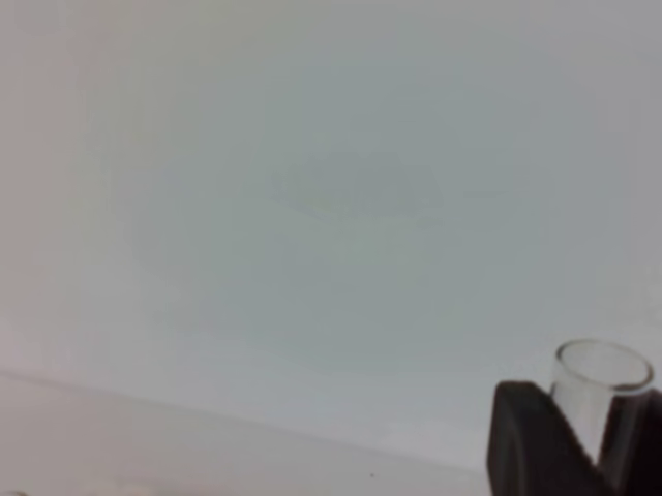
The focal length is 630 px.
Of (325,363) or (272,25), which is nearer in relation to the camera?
(272,25)

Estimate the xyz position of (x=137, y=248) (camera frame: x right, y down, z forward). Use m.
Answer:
(-0.115, -0.011, 0.397)

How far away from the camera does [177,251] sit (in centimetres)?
39.1

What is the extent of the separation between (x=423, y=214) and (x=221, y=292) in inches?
5.38

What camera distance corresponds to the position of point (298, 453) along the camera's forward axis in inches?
16.14

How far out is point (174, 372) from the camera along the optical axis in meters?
0.429

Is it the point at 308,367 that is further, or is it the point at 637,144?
the point at 308,367

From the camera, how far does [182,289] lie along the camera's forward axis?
0.402 m

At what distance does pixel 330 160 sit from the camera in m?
0.346

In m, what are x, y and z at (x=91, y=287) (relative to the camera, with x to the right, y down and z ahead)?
(-0.150, 0.014, 0.416)

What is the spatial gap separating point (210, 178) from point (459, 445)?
0.742 feet

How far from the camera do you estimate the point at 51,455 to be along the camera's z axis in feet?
1.286

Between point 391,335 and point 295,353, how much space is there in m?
0.064

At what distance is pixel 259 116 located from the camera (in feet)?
1.128

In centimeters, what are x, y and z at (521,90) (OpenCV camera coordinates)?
(9.9, -8.6, 30.9)

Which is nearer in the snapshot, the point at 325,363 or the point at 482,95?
the point at 482,95

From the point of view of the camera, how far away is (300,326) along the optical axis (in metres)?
0.393

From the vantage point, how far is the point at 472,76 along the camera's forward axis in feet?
1.021

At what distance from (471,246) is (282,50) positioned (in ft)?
0.477

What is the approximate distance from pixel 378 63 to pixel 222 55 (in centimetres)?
8.2

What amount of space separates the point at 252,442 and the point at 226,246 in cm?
13.4
